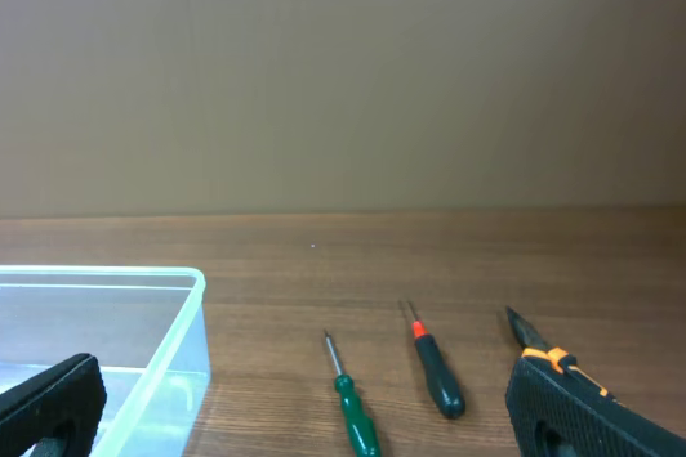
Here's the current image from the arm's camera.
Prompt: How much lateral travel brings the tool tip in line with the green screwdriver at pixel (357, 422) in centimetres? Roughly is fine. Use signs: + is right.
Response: 3

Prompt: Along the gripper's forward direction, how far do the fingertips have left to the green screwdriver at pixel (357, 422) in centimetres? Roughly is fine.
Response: 13

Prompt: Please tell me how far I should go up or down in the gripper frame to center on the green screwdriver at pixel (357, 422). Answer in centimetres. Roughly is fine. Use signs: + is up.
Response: -17

